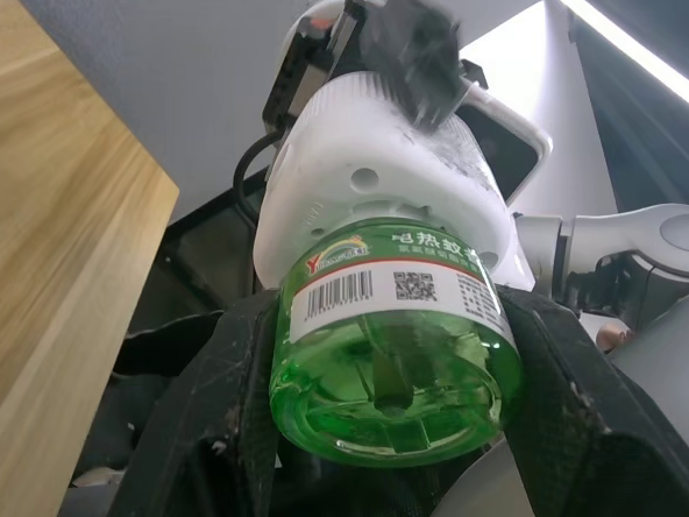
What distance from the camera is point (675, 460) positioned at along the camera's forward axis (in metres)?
0.06

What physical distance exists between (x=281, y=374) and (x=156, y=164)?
53.9cm

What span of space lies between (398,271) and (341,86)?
55 millimetres

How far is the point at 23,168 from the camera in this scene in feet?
1.19

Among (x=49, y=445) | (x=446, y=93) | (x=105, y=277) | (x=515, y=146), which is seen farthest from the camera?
(x=105, y=277)

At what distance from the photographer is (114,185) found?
0.45 m

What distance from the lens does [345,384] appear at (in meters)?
0.07

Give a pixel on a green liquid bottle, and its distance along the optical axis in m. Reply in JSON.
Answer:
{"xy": [392, 359], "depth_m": 0.068}

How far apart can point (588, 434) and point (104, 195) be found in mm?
461

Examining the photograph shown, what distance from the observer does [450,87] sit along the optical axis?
9.7 centimetres

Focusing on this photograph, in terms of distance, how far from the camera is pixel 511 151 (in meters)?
0.16

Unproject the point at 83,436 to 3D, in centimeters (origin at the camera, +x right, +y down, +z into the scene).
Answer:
(-16.2, 11.0, 28.0)

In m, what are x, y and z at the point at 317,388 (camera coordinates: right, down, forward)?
(-0.004, 0.020, 0.071)

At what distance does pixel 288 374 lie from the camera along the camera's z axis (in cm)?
6.8

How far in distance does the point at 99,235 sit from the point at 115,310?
0.07m

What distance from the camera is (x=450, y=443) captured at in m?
0.08

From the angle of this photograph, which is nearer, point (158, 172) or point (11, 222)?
point (11, 222)

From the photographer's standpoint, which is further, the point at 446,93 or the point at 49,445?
the point at 49,445
